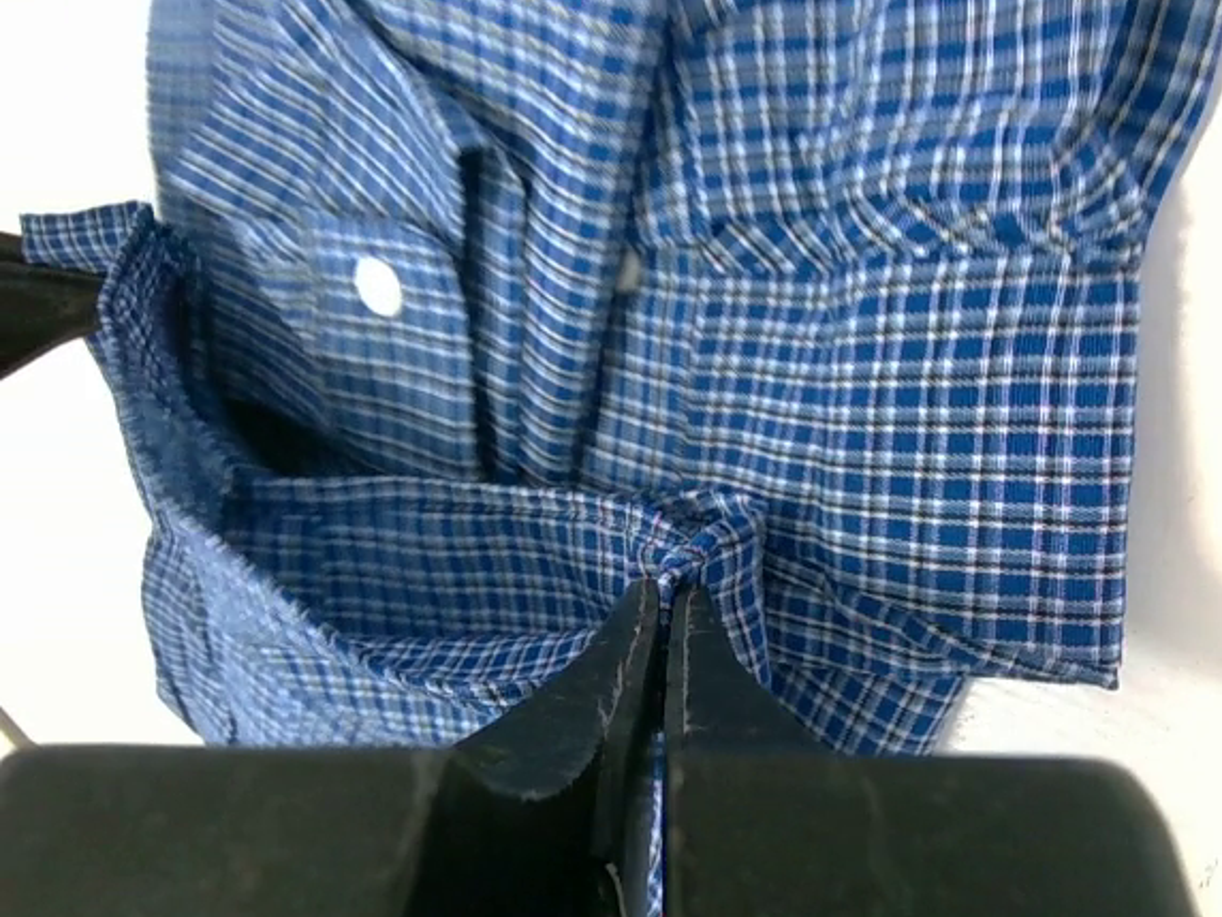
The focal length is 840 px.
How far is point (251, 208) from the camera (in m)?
0.209
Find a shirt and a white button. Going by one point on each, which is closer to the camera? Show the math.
Shirt: at (855, 311), depth ≈ 14.0 cm
White button: at (379, 285), depth ≈ 19.2 cm
Comparison: 14.0 < 19.2
Closer: shirt
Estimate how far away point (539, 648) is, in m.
0.185
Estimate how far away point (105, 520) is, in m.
0.416
